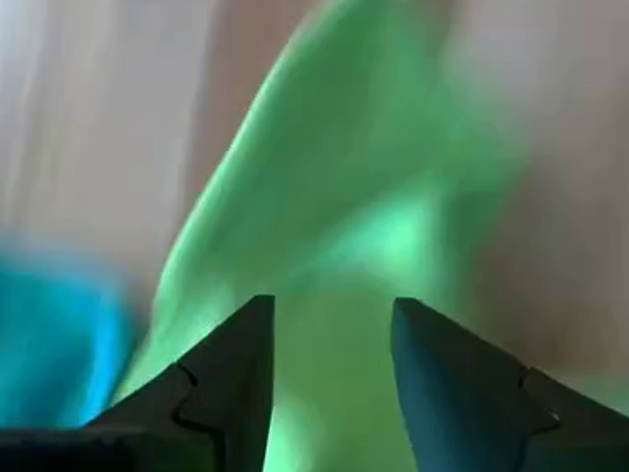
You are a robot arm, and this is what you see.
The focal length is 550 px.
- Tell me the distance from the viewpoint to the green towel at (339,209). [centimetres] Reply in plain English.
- That's 17.5cm.
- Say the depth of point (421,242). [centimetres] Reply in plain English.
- It's roughly 16.8cm from the lens.
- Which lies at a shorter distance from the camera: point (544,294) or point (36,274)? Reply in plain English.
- That's point (544,294).
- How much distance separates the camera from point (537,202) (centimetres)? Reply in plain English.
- 16.9cm.
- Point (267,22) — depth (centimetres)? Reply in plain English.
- 19.0cm or so.
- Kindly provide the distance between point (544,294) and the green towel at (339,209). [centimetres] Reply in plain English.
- Approximately 6.7cm.
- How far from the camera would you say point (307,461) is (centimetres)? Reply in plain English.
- Its depth is about 16.2cm.
